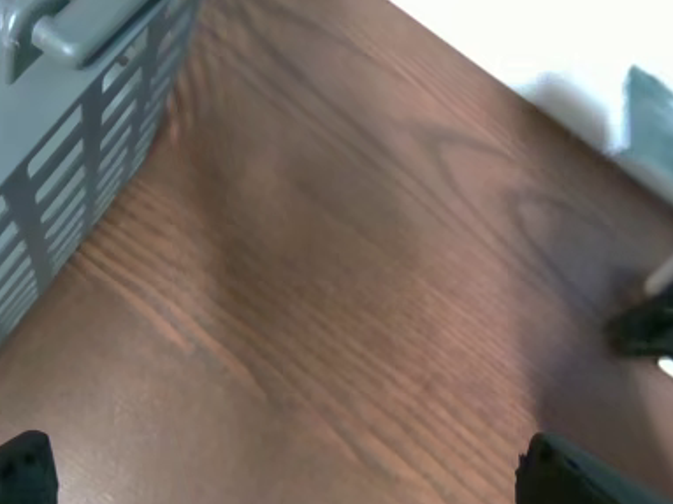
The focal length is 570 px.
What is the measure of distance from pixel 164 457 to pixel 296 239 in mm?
172

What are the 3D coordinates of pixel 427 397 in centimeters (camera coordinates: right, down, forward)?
(6.5, 10.5, 41.5)

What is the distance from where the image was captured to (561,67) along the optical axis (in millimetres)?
497

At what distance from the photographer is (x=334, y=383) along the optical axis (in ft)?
1.29

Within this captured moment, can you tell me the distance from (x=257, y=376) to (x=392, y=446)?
106mm

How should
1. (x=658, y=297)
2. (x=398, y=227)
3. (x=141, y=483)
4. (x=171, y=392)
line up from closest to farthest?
(x=658, y=297) < (x=141, y=483) < (x=171, y=392) < (x=398, y=227)

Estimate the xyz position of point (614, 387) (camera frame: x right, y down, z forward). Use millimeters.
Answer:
(222, 109, 476)

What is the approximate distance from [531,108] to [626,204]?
4.84 inches

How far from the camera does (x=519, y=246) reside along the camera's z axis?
485mm

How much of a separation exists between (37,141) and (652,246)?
549 millimetres

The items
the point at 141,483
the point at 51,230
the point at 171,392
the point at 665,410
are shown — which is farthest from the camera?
the point at 665,410

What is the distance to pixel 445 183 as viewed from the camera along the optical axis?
1.568 ft

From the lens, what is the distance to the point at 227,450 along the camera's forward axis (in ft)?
1.17

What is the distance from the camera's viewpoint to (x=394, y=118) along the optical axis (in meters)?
0.48

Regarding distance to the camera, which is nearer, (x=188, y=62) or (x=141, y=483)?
(x=141, y=483)

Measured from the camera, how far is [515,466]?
0.42 m

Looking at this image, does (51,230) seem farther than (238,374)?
No

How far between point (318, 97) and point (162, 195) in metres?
0.15

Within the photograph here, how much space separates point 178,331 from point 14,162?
276 mm

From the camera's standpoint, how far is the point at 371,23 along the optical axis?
503 mm

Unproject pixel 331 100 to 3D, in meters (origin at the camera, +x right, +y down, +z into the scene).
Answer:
(-0.005, -0.122, 0.464)

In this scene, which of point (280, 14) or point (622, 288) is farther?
point (622, 288)

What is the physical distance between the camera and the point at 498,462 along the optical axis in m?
0.42
